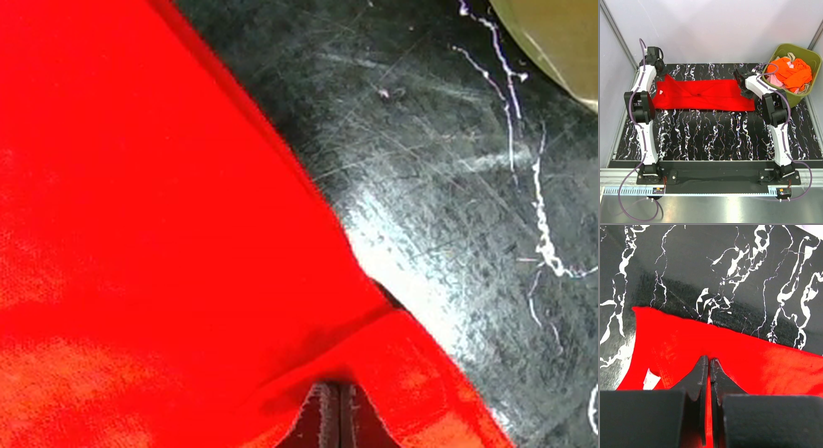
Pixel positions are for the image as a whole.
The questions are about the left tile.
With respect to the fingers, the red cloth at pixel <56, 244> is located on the left.
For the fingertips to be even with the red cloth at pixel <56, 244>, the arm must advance 1.7 centimeters.
